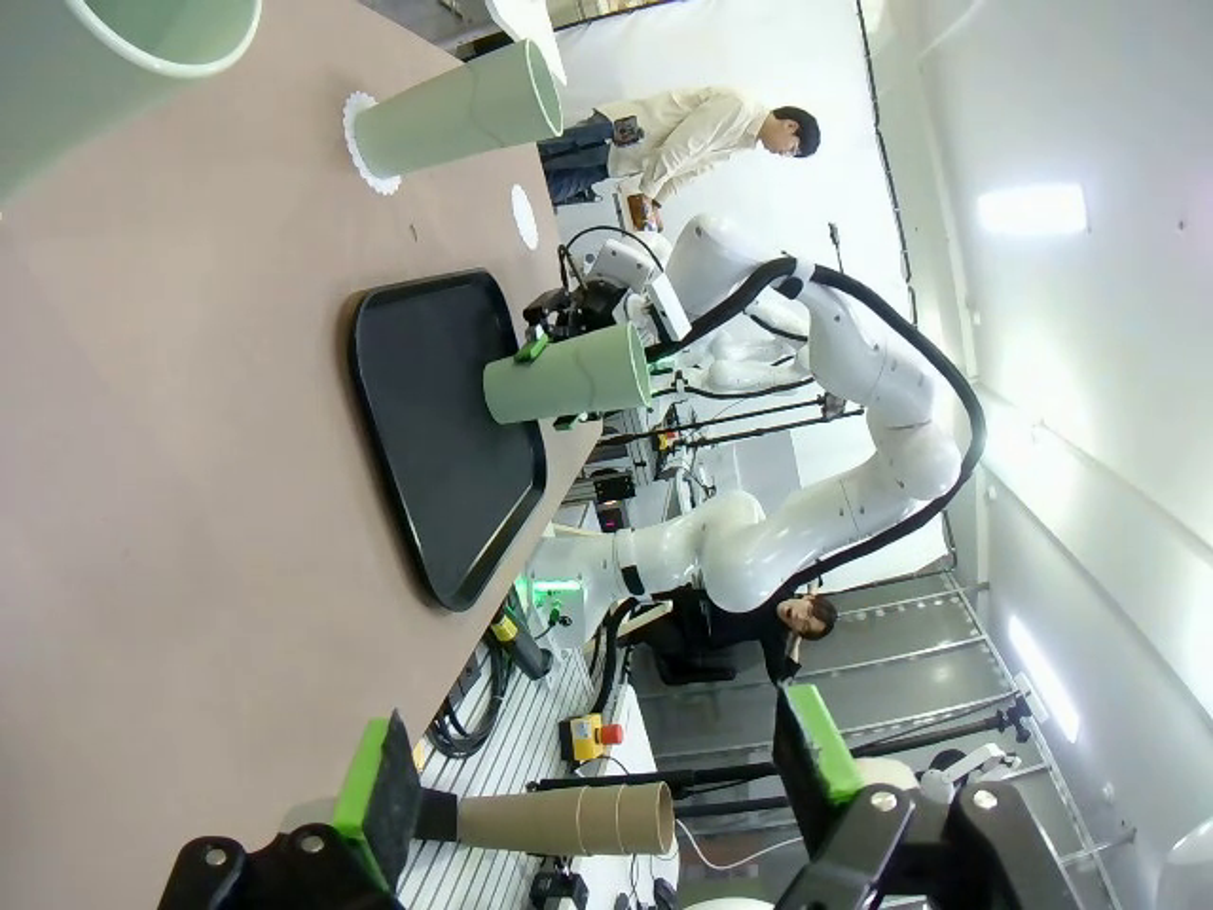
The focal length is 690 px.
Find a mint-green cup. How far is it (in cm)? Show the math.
Location: (596, 370)
Edge pixels: (558, 341), (572, 413)
Span in pixels = √((572 − 558)² + (413 − 341)²) = 73 px
Real span ≈ 7.3 cm
Depth = focal length × real span / span in pixels = 690 × 7.3 / 73 = 69.0 cm
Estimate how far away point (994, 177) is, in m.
2.906
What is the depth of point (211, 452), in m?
0.314
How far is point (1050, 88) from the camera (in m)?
2.147
